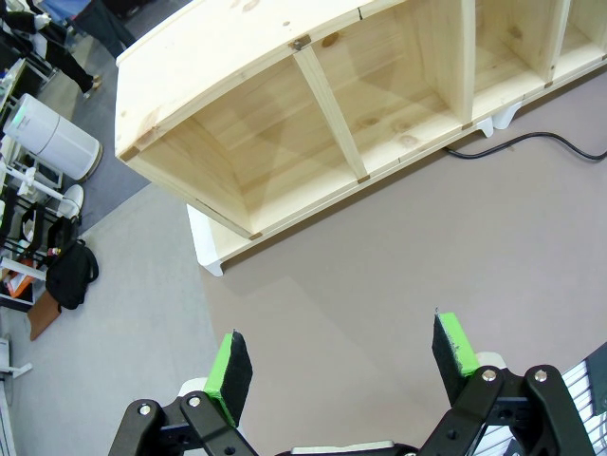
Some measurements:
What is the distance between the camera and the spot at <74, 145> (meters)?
about 2.203 m
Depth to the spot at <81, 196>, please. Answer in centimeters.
about 232.8 cm
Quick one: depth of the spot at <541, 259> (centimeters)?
about 42.8 cm
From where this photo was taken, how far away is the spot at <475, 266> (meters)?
about 0.465 m
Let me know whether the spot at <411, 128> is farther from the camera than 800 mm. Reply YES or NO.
NO
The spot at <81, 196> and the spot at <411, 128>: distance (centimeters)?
about 266.5 cm
